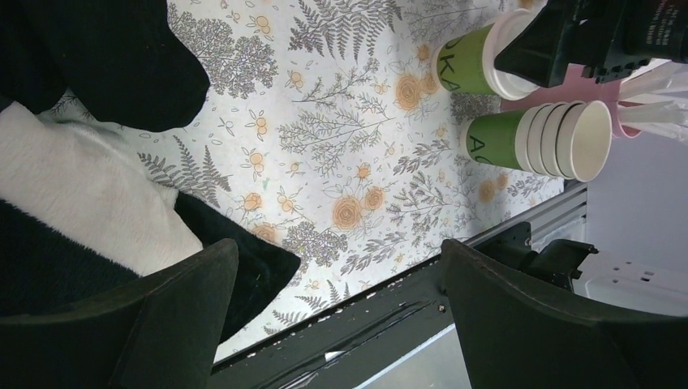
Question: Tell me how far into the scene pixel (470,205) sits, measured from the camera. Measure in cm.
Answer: Looks like 53.8 centimeters.

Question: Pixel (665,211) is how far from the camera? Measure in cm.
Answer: Pixel (665,211) sits about 62.7 centimeters away.

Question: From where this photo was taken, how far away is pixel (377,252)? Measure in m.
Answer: 0.455 meters or so.

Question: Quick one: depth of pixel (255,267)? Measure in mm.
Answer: About 343 millimeters from the camera.

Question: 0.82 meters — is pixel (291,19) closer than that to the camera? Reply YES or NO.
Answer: YES.

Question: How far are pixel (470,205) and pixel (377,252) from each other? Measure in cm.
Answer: I get 18.2 centimeters.

